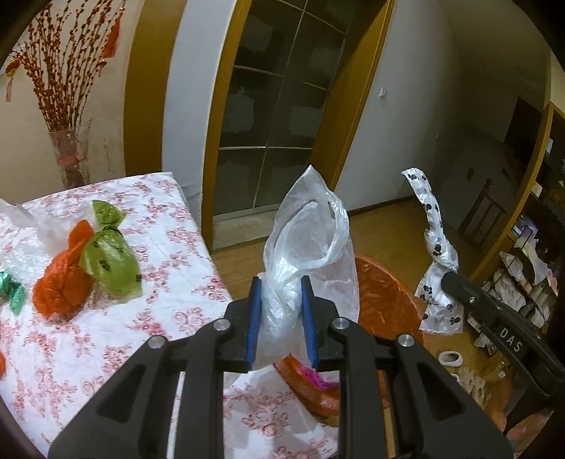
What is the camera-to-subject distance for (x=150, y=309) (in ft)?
0.662

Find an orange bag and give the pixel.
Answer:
(62,282)

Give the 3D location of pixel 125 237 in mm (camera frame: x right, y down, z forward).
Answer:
(-239, 9, 272)

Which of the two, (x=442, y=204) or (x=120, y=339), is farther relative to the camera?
(x=442, y=204)

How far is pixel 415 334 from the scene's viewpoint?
0.281 metres

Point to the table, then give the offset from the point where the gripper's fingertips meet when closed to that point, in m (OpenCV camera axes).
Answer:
[170, 247], offset (-0.160, -0.011, 0.154)

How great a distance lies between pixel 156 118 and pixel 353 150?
135.1cm

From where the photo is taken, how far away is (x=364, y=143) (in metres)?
1.528

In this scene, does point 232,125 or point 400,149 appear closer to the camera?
point 232,125

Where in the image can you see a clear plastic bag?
[311, 226]

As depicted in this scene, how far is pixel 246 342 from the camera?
0.231 feet

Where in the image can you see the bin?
(385,293)

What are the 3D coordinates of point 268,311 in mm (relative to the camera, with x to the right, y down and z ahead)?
(-6, 41, 107)

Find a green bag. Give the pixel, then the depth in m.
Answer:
(113, 258), 0.201 m

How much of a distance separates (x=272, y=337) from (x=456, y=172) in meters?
4.891

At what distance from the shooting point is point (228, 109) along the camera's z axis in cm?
107.0

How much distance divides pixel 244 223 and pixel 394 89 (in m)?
1.665

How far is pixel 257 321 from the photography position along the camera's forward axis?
0.285 ft

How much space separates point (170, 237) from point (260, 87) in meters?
1.160

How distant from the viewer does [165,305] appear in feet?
0.700

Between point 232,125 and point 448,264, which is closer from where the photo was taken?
point 448,264

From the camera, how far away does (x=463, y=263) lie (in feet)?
6.998

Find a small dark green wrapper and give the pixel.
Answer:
(14, 290)
